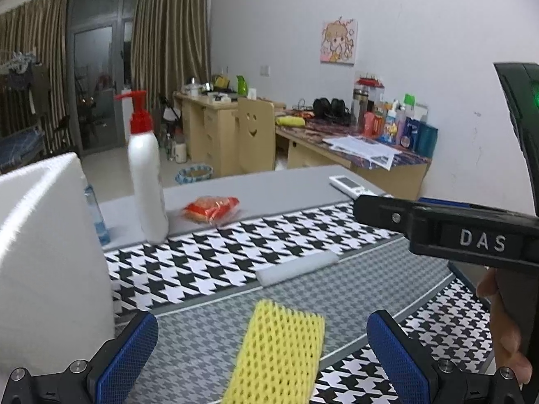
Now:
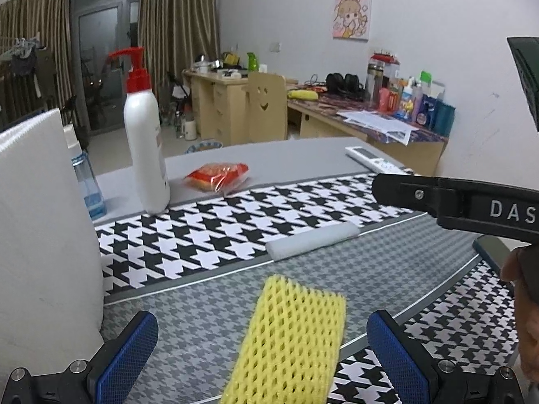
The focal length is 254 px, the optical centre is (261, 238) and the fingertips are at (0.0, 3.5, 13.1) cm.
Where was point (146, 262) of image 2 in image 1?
[151, 288]
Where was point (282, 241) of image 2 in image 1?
[270, 269]
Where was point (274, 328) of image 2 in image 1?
[264, 343]
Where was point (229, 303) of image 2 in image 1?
[225, 324]
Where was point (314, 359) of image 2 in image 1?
[297, 368]
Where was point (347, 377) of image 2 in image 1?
[327, 384]
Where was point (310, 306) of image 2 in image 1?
[294, 325]
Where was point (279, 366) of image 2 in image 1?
[269, 374]
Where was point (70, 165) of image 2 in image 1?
[84, 200]
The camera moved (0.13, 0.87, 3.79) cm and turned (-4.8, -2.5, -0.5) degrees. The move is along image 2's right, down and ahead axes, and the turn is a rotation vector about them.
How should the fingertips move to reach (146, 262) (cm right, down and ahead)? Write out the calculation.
In image 1: (151, 288)
Lens distortion: too large to triangulate
Estimated depth ≈ 23.4 cm
Right of the camera ≈ -11.4 cm
Down from the camera ≈ 2.3 cm
Offset = (right, down, depth) - fingertips = (-11.4, 2.3, 23.4) - (0.0, 3.5, 13.1) = (-11.4, -1.2, 10.3) cm
Between the fingers? no
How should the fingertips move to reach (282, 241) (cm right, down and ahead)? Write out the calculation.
In image 1: (270, 269)
Lens distortion: small
With the camera's turn undone = (270, 269) rotated by (4.8, 2.5, 0.5) degrees = (281, 248)
Disparity in y = 248 - 241 = 7 px, too small to triangulate
Estimated depth ≈ 24.9 cm
Right of the camera = (x - centre x) · depth / focal length = (282 - 261) · 24.9 / 254 = 2.1 cm
Down from the camera = (y - centre y) · depth / focal length = (241 - 238) · 24.9 / 254 = 0.3 cm
Offset = (right, down, depth) - fingertips = (2.1, 0.3, 24.9) - (0.0, 3.5, 13.1) = (2.1, -3.2, 11.8) cm
Between the fingers? no
